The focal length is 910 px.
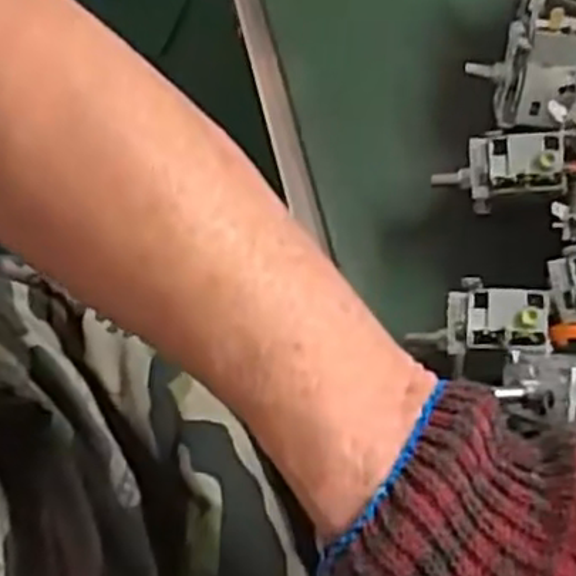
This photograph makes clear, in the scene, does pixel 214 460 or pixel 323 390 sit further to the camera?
pixel 214 460

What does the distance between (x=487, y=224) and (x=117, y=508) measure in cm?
20.2

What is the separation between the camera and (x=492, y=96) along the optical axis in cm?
38.8

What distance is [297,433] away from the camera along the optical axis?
0.266 m

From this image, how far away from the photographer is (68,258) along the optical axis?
0.966 feet

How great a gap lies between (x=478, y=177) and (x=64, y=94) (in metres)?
0.165

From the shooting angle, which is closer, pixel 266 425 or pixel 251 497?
pixel 266 425

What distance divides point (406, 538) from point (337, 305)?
0.239 ft

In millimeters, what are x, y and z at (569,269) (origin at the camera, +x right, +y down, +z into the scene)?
(106, -7, 336)

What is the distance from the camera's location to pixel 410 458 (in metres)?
0.259

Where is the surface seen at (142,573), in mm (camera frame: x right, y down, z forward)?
(-61, 121, 404)

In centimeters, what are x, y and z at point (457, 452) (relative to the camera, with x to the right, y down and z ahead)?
(4.8, 4.6, 25.7)

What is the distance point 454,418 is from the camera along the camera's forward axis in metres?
0.266

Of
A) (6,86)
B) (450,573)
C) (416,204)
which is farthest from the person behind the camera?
(416,204)

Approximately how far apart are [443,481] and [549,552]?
34 mm

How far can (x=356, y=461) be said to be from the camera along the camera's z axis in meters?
0.261

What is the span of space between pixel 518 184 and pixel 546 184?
1.1 cm

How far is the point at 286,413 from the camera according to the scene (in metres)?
0.267

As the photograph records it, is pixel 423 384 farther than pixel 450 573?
Yes

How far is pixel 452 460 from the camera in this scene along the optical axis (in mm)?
255

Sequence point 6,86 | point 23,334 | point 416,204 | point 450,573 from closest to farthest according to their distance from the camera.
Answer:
1. point 450,573
2. point 6,86
3. point 416,204
4. point 23,334

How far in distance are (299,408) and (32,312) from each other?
242 millimetres

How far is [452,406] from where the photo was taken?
27.1 centimetres
